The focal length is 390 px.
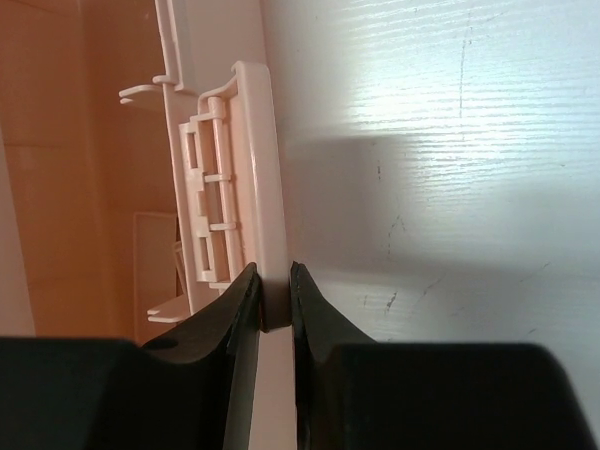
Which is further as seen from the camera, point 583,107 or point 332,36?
point 332,36

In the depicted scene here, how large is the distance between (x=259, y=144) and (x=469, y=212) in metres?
0.138

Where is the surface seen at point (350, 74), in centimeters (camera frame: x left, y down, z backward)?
(-3.1, -9.1, -23.8)

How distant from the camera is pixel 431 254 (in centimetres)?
23.0

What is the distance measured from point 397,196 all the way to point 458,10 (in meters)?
0.104

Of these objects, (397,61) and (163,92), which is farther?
(397,61)

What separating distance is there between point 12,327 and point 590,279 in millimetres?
319

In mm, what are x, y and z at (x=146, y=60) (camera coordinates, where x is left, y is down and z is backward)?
(110, -118, -279)

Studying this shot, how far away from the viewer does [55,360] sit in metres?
0.033

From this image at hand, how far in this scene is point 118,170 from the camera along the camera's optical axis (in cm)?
29.8

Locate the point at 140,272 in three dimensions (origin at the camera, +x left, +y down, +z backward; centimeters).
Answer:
(12.4, 3.7, -30.2)

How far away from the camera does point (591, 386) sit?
0.202 metres

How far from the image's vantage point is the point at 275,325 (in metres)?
0.134

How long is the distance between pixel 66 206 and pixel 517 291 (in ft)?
0.958

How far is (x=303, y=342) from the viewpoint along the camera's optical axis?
8.0 centimetres

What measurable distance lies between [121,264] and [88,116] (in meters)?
0.115

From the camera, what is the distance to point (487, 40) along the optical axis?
20.5 cm

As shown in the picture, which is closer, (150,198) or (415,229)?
(415,229)

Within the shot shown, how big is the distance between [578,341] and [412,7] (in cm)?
20.0

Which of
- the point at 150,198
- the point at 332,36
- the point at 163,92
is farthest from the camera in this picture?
the point at 150,198

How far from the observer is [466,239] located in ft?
0.723

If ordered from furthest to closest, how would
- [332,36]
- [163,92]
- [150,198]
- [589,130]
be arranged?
1. [150,198]
2. [332,36]
3. [589,130]
4. [163,92]

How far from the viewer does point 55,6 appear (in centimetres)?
27.0
